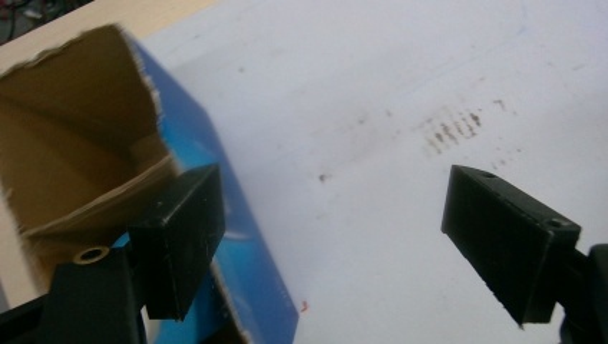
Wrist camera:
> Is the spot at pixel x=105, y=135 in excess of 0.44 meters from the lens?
no
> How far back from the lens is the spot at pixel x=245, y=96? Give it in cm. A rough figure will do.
The depth is 35 centimeters.
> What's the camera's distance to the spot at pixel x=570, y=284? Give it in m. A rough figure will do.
The camera is 0.07 meters from the spot at pixel x=570, y=284.
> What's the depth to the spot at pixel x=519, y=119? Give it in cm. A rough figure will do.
I'd say 34 centimeters.
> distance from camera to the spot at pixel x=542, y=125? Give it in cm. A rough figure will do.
Its depth is about 34 centimeters.
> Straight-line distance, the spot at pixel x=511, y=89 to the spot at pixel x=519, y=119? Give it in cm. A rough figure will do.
Straight line: 4 centimeters.
